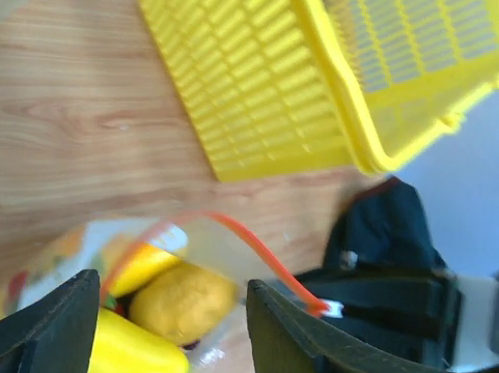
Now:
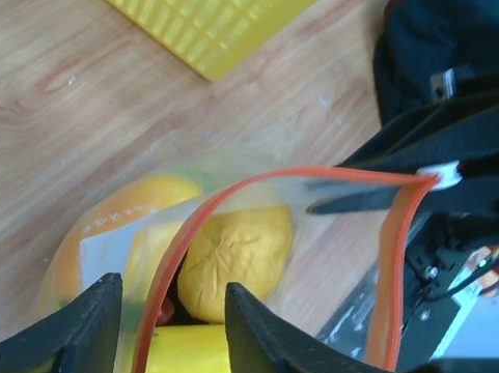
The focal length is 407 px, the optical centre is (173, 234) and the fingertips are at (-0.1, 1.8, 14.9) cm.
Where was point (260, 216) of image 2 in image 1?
[216, 281]
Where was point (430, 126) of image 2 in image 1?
[334, 278]
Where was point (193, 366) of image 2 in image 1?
[138, 356]
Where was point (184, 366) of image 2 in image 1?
[130, 353]
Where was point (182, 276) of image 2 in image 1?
[142, 292]
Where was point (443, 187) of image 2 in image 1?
[332, 315]
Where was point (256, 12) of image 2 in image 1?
[273, 155]
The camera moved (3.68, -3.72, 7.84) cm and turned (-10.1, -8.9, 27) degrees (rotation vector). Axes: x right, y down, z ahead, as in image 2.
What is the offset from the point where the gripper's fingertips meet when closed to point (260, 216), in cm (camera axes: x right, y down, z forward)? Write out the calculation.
In image 1: (216, 281)
Lens distortion: small
Corrected for the turn = (216, 281) rotated by (10.1, 8.9, -27) degrees = (280, 171)
Shift in y = 171 - 216 = -45 px
Pixels from centre = 171 - 234 = -63 px
Depth = (focal length * move down - pixels from centre * move ahead) / shift = (407 * (-3.72) - (-63) * 7.84) / (-45) = (-1514.04 - (-493.92)) / (-45) = -1020.12 / (-45) = 22.7 cm
Right of the camera = (x - centre x) * depth / focal length = (260 - 173) * 22.7 / 407 = 4.9 cm
Down from the camera = (y - centre y) * depth / focal length = (216 - 234) * 22.7 / 407 = -1.0 cm
Offset = (right, down, depth) - fingertips = (4.9, -1.0, 22.7) - (-0.1, 1.8, 14.9) = (5.0, -2.8, 7.8) cm
Between the fingers? no
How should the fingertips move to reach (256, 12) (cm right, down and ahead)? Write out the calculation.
In image 1: (273, 155)
Lens distortion: small, but the shift is too small to rely on once the turn is undone
Depth: about 30.6 cm
Right of the camera: about 6.3 cm
Down from the camera: about -16.9 cm
Offset = (right, down, depth) - fingertips = (6.3, -16.9, 30.6) - (-0.1, 1.8, 14.9) = (6.4, -18.7, 15.7) cm
Between the fingers? no
